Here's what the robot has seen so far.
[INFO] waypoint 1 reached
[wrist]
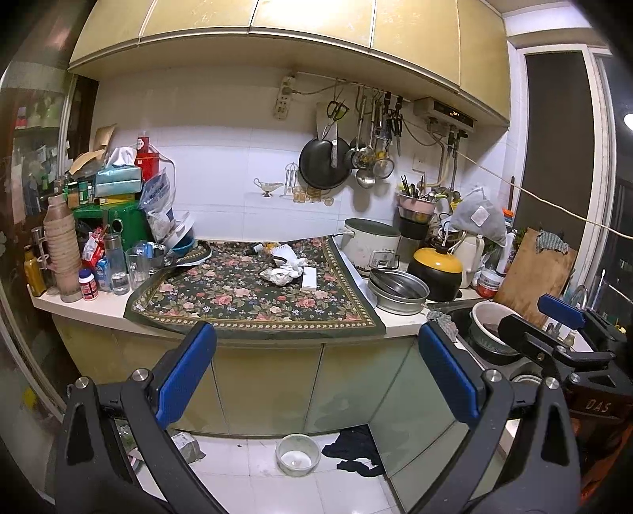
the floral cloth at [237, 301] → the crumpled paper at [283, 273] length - 7.5 inches.
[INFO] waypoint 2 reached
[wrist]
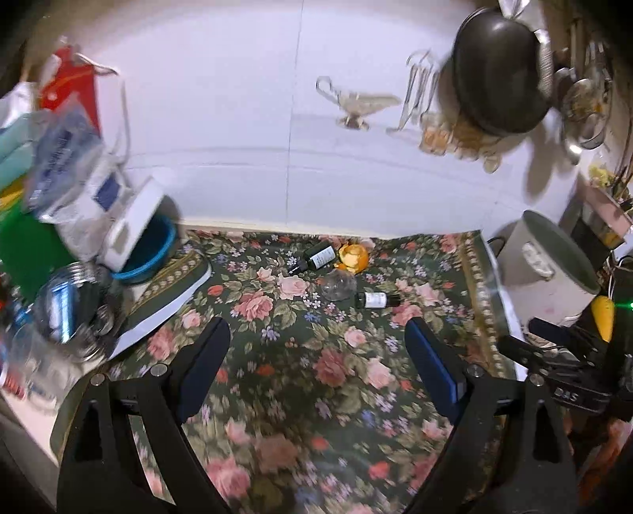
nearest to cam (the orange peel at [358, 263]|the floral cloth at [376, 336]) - The floral cloth.
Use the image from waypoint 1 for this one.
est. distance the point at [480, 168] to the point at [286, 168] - 41.4 inches.
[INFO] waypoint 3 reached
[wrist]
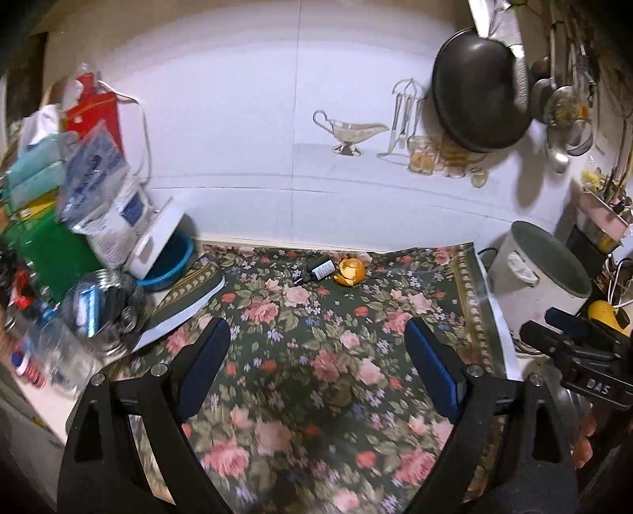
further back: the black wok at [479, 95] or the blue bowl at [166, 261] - The blue bowl.
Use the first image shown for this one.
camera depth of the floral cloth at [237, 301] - 28.3 inches.
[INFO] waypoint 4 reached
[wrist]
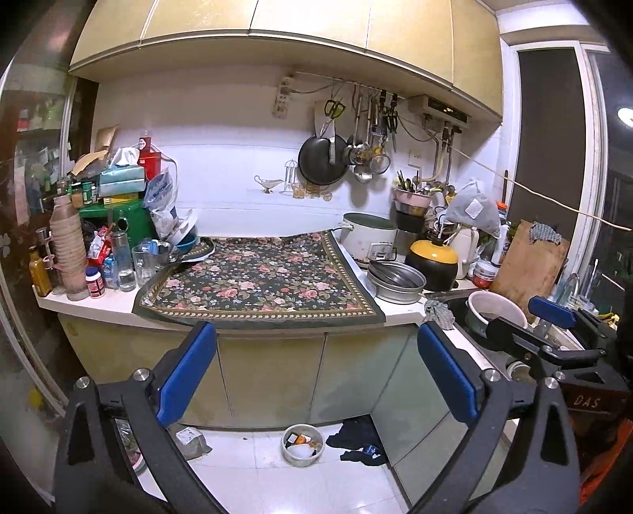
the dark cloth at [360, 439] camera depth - 37.3 inches.
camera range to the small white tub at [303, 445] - 32.4 inches.
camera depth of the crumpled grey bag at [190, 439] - 30.3 inches.
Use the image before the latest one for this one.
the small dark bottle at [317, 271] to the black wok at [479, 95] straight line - 17.6 inches.
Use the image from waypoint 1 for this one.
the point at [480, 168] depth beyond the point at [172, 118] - 10.6 inches.
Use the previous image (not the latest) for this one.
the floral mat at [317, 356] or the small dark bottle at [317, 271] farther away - The small dark bottle.
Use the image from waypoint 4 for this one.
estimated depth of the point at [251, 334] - 26.5 inches.
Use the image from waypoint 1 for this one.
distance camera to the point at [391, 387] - 34.7 inches.
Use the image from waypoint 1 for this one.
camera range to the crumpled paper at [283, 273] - 32.8 inches.
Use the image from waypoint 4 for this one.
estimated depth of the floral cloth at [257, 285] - 32.1 inches.
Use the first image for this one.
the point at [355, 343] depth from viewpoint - 28.5 inches.
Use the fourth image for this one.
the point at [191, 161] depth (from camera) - 36.6 inches.
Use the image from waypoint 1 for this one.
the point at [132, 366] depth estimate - 23.1 inches.
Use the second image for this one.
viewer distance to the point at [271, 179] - 16.3 inches.
